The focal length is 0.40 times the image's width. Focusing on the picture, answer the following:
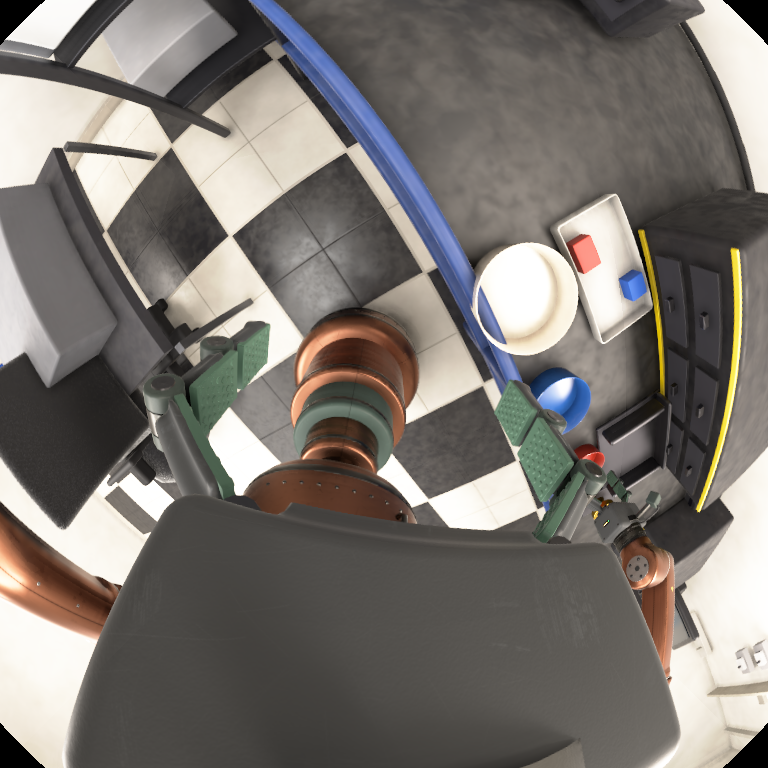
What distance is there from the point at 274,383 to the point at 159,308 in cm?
70.3

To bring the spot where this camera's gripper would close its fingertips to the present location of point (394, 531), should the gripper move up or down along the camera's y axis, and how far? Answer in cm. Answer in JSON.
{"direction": "down", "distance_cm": 3.5}

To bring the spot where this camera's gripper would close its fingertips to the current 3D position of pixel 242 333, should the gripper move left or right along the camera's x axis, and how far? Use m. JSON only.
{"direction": "left", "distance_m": 0.071}

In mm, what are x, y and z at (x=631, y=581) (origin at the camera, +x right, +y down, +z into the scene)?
(418, 334, 324)

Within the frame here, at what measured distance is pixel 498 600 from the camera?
37 millimetres

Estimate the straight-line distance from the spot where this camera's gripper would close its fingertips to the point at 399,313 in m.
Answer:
1.146

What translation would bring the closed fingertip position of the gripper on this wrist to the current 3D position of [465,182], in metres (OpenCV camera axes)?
(0.110, -0.273, 0.186)

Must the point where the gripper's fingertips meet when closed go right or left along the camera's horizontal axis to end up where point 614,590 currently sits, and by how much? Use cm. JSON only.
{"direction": "right", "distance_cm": 4.1}

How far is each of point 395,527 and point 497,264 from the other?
1.424 feet

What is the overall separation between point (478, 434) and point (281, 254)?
51.08 inches

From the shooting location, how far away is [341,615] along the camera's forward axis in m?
0.031

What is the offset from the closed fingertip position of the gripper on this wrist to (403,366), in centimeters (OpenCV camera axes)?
(7.1, -5.9, 100.4)

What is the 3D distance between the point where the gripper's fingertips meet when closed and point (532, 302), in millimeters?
362

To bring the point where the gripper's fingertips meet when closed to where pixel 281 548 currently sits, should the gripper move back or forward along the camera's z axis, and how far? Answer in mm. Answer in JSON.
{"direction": "back", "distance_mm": 132}

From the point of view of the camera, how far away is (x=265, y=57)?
2.310 ft

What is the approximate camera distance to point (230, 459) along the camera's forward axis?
169.6 centimetres

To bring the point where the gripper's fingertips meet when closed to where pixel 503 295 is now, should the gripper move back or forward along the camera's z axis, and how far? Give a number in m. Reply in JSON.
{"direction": "forward", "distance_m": 0.254}

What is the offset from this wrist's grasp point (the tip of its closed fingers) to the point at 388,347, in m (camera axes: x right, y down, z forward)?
(0.013, -0.127, 0.968)

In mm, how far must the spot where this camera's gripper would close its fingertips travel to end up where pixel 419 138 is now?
367

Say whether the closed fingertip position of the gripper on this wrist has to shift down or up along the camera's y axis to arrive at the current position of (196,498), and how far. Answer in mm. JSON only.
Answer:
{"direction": "down", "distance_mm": 26}
